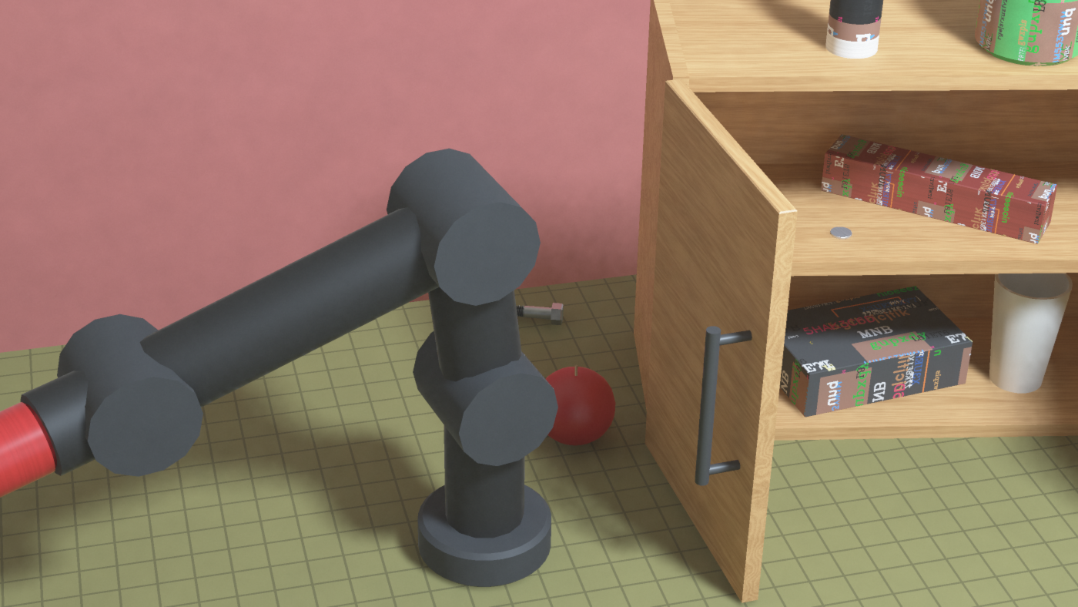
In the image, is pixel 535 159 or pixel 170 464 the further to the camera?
pixel 535 159

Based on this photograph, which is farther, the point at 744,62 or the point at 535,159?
the point at 535,159

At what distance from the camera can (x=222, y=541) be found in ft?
5.06

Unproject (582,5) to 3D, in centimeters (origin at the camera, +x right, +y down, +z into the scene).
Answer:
(5.0, -34.5, 213.7)

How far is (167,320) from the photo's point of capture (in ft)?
7.27

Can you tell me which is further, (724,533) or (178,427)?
(724,533)

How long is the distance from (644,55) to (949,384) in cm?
64.9

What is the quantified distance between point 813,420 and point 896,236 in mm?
187

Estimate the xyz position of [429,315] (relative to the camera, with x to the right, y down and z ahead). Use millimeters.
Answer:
(-109, 12, 1843)

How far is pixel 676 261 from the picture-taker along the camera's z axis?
151.0 cm

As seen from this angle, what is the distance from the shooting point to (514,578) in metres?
1.50

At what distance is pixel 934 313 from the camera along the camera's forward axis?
1746 millimetres

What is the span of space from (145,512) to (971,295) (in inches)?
32.26

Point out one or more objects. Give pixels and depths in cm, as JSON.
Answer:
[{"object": "coin", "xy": [841, 233], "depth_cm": 161.5}]

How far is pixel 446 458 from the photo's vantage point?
1.48 metres

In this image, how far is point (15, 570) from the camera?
150.6 centimetres

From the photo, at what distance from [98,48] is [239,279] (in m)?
0.34

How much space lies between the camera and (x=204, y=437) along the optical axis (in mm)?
1665
